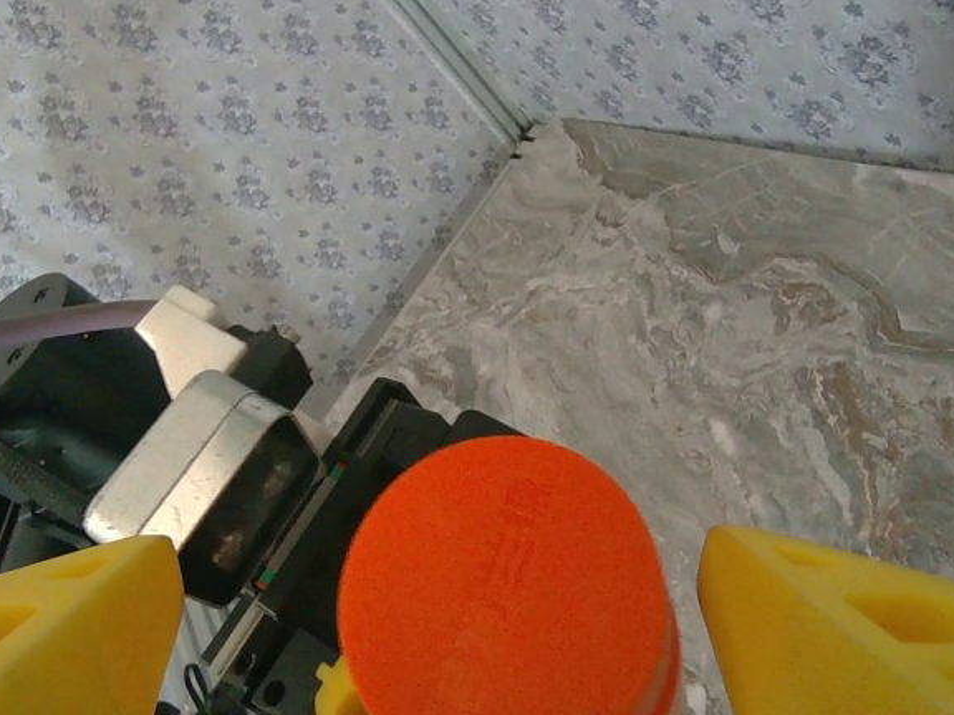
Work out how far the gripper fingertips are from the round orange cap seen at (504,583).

0.023 m

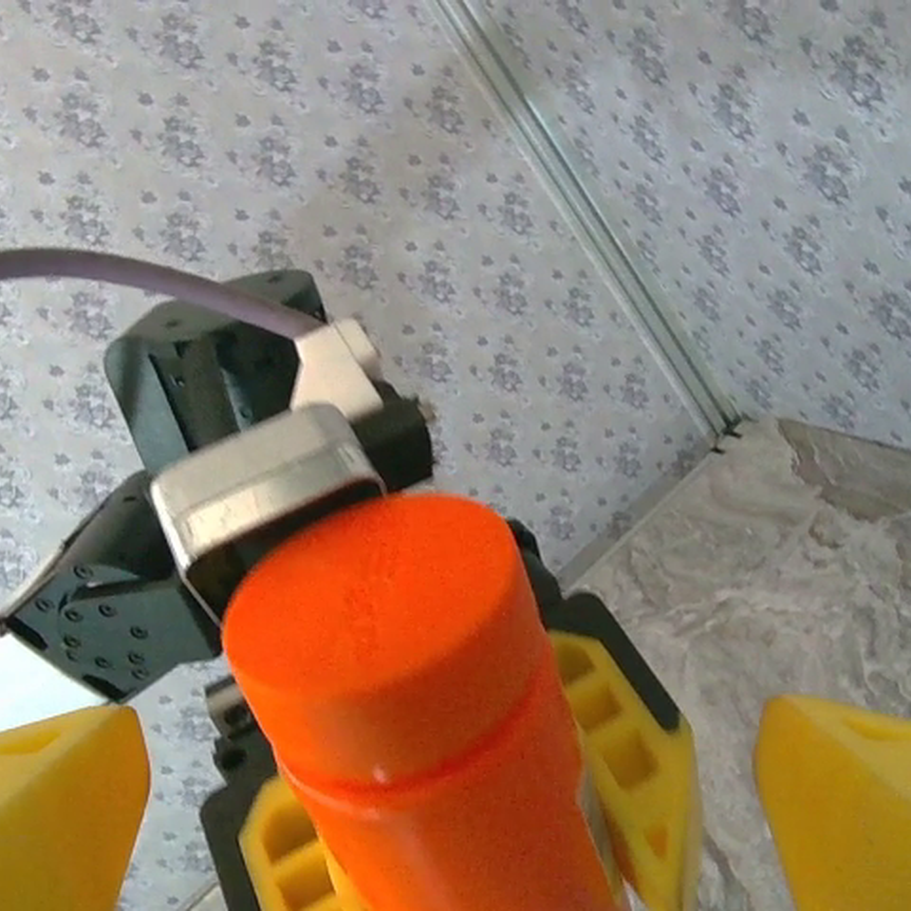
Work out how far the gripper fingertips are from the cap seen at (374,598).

0.028 m

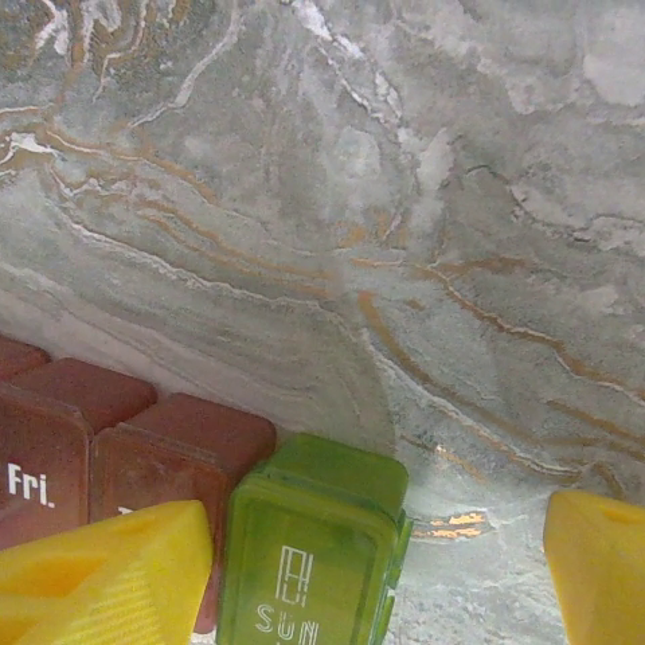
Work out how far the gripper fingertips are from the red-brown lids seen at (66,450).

0.059 m

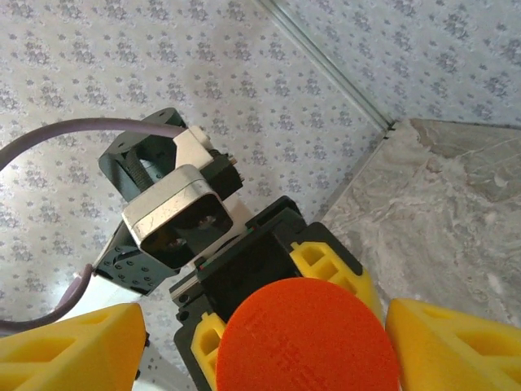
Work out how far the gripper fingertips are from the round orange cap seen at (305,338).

0.015 m

